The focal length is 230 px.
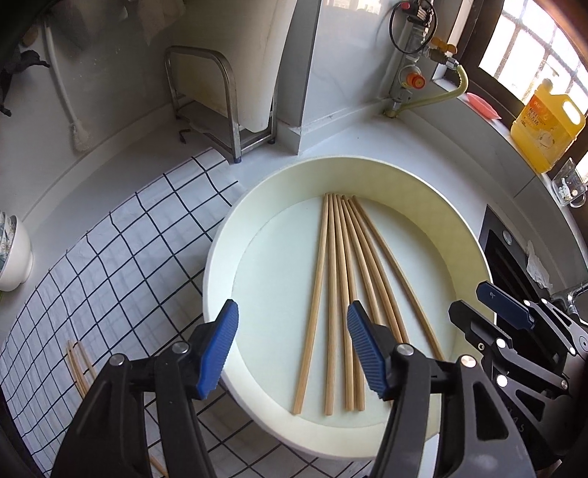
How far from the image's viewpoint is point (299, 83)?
25.6 centimetres

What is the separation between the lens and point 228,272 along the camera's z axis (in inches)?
7.68

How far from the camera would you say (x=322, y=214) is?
25.8cm

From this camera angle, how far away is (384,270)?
9.04 inches

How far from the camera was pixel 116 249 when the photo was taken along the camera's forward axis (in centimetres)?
23.0

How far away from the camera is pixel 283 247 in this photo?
0.767 feet

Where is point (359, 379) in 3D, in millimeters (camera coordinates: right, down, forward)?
(60, 127, 172)

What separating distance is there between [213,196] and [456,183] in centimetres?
45.3

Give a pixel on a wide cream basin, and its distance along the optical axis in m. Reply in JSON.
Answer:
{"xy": [353, 161], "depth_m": 0.237}

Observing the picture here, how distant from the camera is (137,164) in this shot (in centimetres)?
31.0

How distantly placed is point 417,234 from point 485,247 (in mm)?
197

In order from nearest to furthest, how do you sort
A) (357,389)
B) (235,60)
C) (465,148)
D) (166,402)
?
1. (166,402)
2. (357,389)
3. (235,60)
4. (465,148)

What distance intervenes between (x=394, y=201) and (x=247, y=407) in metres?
0.270

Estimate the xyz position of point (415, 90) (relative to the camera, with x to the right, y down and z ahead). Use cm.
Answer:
(27.0, -33.4, 37.6)

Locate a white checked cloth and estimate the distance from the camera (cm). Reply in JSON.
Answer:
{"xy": [119, 257], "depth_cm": 22.8}

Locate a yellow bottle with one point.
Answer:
(546, 127)

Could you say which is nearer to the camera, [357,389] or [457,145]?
[357,389]

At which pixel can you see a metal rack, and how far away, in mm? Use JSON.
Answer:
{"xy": [219, 109], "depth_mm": 262}

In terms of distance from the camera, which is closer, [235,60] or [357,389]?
[357,389]

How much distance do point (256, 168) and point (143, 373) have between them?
0.988ft

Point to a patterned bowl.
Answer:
(11, 254)

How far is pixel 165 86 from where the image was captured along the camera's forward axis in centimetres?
31.0
